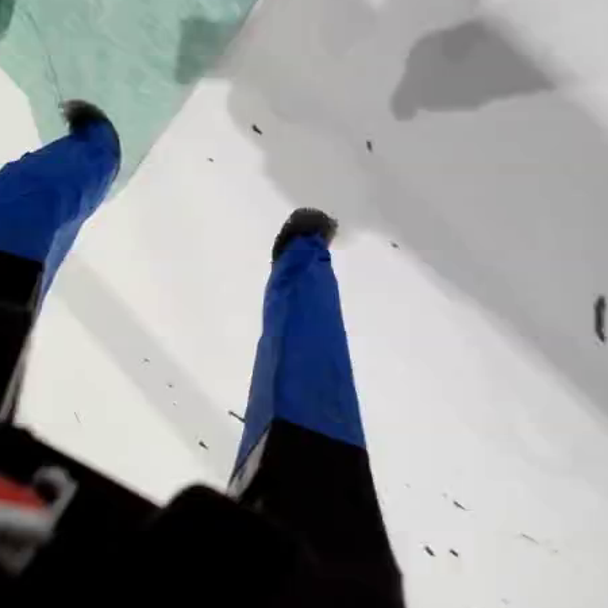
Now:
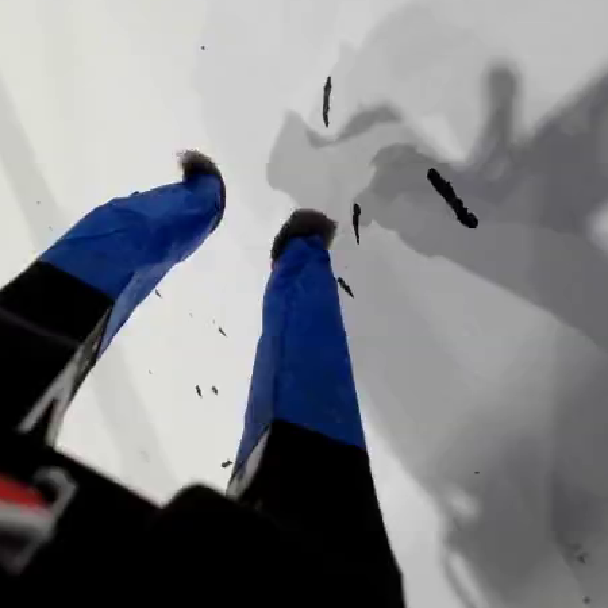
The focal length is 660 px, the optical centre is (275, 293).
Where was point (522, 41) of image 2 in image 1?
out of view
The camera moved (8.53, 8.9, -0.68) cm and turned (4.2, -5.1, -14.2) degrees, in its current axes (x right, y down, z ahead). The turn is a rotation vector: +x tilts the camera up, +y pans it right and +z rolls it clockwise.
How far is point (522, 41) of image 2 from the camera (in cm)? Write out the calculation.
Match in image 1: out of view, so can't triangulate
Depth ≈ 11.7 cm
